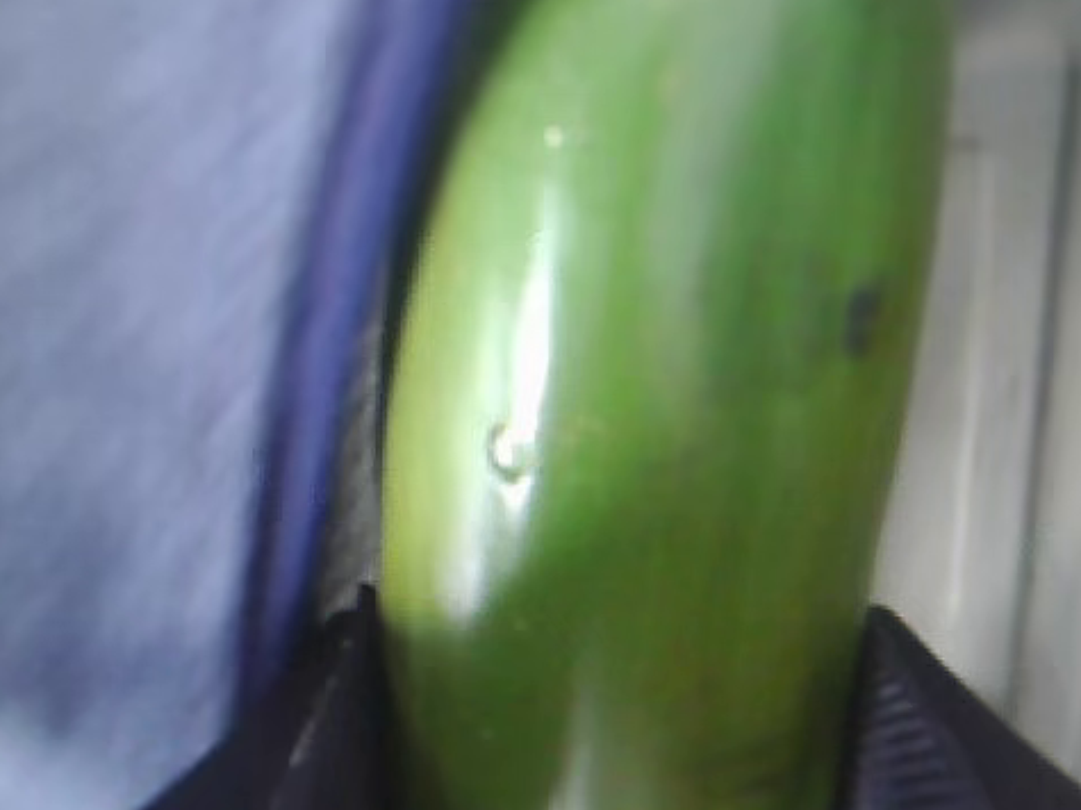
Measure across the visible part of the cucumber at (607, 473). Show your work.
Physical size ≈ 4.4 cm
Edge pixels: (388, 442), (882, 513)
Size in pixels = √((882 − 388)² + (513 − 442)²) = 499 px
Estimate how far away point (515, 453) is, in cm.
8.9
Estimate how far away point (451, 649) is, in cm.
9.7
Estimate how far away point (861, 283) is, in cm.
8.6
